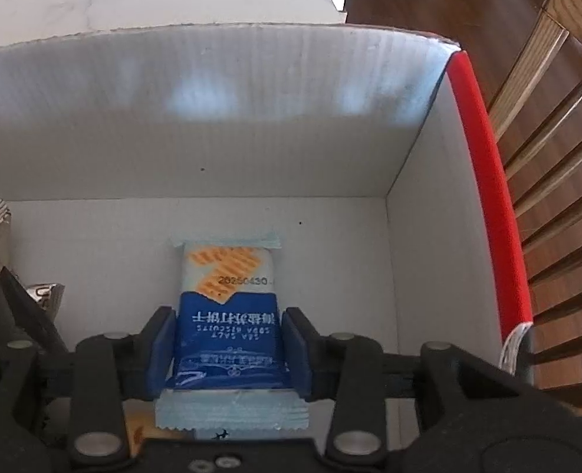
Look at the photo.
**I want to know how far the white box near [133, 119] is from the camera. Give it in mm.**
About 164 mm

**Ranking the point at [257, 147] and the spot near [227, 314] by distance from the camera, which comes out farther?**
The point at [257, 147]

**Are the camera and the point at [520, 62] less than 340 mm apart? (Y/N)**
N

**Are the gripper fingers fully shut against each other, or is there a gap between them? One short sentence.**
There's a gap between them, so the gripper isn't fully shut.

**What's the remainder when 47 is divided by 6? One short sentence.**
The remainder is 5.

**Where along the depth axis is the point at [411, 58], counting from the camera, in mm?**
About 139 mm

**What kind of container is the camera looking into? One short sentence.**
It's looking into an open box with a white or pale grey inside.

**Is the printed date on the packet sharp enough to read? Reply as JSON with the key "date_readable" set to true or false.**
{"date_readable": true}

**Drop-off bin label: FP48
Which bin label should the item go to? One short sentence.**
It should go to bin FP48.

